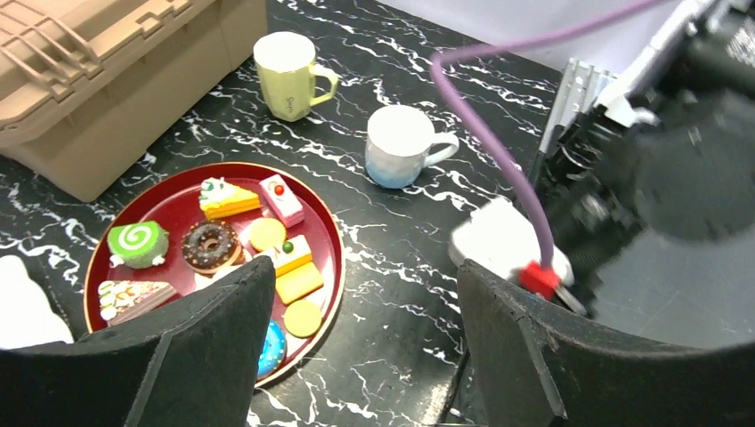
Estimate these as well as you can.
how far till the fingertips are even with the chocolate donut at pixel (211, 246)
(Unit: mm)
201 millimeters from the fingertips.
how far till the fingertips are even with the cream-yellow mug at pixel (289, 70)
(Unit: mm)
396 millimeters from the fingertips.
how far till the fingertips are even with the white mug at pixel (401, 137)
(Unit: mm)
321 millimeters from the fingertips.
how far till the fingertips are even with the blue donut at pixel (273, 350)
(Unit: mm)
73 millimeters from the fingertips.
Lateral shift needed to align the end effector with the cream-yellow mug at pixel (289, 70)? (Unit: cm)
Something like 10.6 centimeters left.
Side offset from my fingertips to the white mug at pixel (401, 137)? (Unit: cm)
Approximately 4.3 centimeters right.
